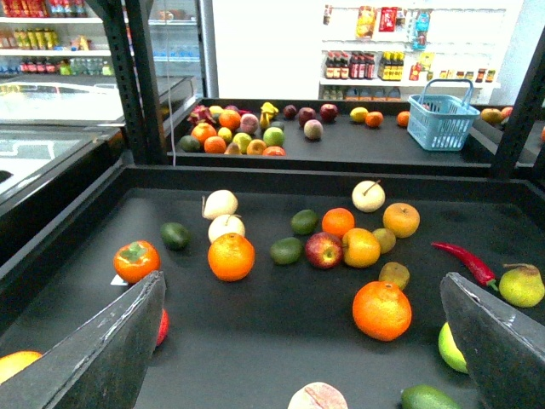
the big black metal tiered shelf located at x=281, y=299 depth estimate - 26.9 inches
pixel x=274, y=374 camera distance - 21.5 inches
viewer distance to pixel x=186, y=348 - 23.1 inches
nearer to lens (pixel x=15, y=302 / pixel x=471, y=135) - pixel x=15, y=302
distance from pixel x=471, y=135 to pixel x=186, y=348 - 58.1 inches
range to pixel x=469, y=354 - 3.5 inches
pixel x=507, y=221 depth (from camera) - 36.3 inches
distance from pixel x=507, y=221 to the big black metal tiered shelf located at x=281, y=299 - 27.1 inches
